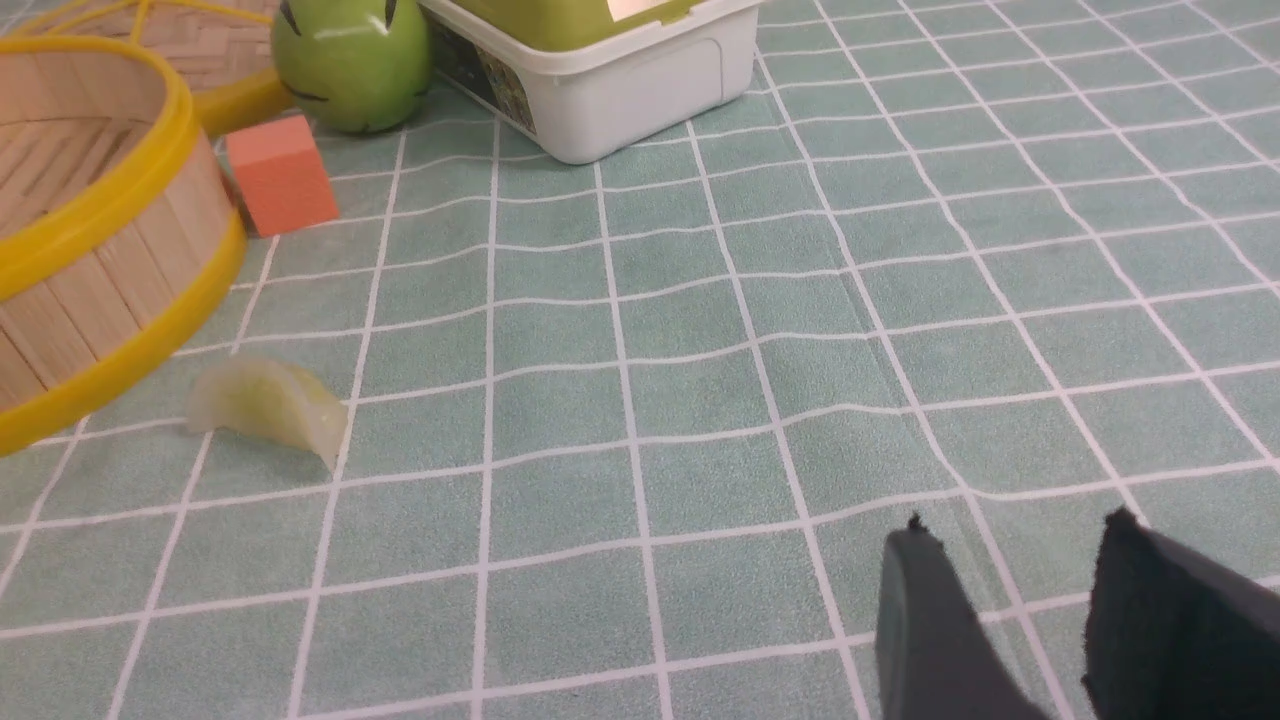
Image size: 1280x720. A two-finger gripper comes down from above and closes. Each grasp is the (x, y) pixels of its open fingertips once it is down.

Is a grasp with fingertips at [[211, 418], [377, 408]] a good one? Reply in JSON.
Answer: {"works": false, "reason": "slips"}

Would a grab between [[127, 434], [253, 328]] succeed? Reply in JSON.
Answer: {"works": false, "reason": "slips"}

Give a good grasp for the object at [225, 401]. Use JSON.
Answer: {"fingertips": [[224, 473], [323, 355]]}

